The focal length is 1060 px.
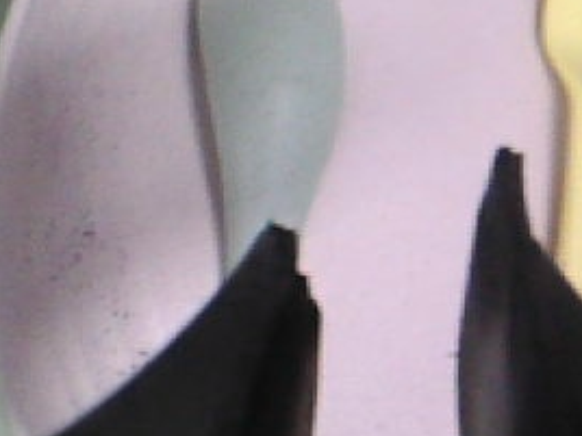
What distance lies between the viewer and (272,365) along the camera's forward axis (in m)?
0.100

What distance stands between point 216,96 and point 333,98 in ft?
0.097

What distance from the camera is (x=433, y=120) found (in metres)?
0.273

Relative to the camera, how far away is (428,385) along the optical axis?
26.8 cm

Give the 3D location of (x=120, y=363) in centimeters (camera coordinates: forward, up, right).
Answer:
(22.8, -2.9, -3.4)

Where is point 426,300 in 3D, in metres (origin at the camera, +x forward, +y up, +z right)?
(0.269, -0.021, 0.034)

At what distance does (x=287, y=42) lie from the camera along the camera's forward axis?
23.3 centimetres

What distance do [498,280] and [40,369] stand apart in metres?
0.110

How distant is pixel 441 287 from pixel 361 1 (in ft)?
0.247

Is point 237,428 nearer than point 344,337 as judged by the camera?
Yes

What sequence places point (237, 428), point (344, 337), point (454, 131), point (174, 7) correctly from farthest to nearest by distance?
1. point (454, 131)
2. point (344, 337)
3. point (174, 7)
4. point (237, 428)

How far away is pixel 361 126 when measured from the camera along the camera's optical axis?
0.261 meters

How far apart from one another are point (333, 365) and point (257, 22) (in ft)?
0.267

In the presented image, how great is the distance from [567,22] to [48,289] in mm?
165

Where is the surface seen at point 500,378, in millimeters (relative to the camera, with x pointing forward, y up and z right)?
(108, -16, 21)

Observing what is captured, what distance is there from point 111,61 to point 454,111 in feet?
0.313

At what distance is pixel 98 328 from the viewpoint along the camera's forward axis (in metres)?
0.227

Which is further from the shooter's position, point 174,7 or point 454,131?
point 454,131

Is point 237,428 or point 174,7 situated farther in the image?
point 174,7

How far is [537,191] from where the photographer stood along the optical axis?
0.953ft

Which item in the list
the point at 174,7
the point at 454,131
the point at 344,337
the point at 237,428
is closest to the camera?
the point at 237,428

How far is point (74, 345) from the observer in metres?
0.216

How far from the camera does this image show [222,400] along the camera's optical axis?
8.8 cm
